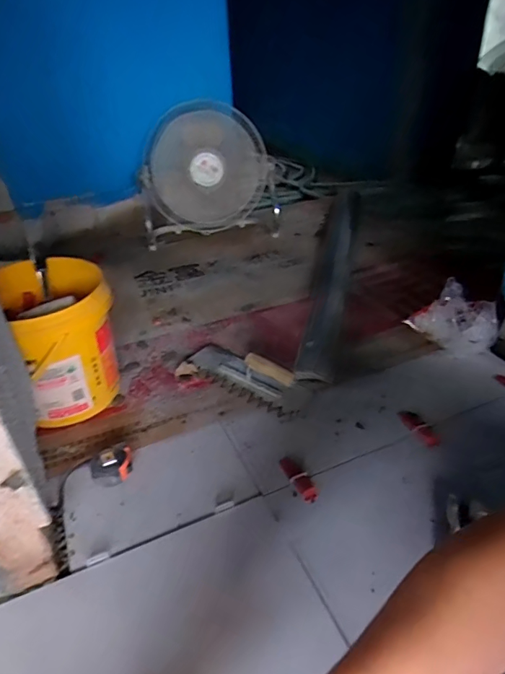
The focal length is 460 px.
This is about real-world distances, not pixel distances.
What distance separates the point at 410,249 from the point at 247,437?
88.1 centimetres

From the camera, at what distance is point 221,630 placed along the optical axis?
560 millimetres

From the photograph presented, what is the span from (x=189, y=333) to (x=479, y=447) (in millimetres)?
649

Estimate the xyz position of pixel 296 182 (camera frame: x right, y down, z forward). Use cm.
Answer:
(19.6, -68.1, 204.1)

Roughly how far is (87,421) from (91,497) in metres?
0.17

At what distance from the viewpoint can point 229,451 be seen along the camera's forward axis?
0.81m

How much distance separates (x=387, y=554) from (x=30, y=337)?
24.53 inches

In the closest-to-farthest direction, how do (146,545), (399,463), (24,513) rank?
(24,513)
(146,545)
(399,463)

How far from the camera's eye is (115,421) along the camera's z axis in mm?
868

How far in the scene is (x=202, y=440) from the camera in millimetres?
824

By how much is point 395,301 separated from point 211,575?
0.81 meters

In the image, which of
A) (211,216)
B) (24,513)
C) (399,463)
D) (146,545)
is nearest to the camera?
(24,513)

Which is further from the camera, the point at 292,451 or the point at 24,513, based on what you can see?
the point at 292,451

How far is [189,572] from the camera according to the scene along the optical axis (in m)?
0.61

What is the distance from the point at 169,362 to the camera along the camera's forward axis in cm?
100.8

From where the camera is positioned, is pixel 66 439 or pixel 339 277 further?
pixel 339 277

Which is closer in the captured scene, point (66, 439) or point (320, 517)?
point (320, 517)

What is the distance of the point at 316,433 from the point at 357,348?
29.1 cm

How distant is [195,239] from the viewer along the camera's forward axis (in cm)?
149.4

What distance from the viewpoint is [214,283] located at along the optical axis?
128.0 centimetres

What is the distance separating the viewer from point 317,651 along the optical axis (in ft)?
1.78

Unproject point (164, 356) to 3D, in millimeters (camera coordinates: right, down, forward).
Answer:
(-198, 44, 1031)

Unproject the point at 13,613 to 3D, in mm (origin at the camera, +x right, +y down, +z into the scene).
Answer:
(-304, 351, 586)
